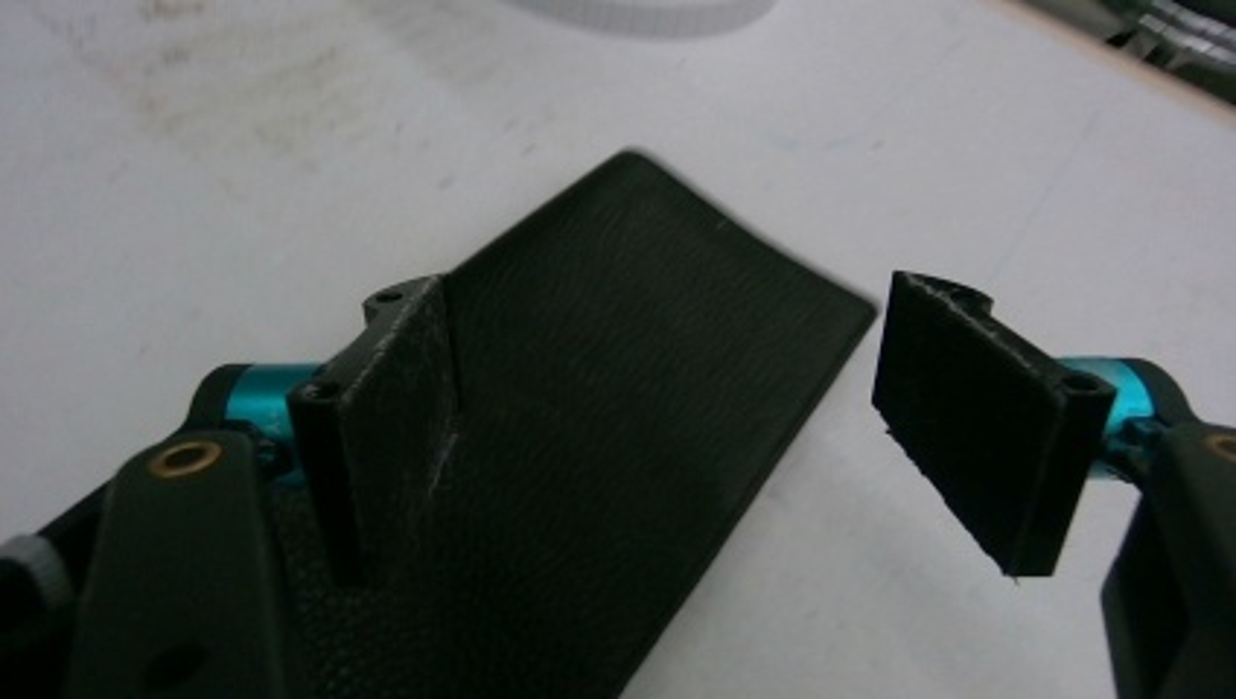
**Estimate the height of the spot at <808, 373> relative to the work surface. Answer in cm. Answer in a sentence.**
It's 1.5 centimeters up.

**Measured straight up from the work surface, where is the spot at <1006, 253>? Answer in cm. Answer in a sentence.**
It's 0.0 centimeters up.

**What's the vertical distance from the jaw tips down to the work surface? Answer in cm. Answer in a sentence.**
The drop is 5.1 centimeters.

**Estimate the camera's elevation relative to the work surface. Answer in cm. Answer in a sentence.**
The camera is at 14.6 centimeters.

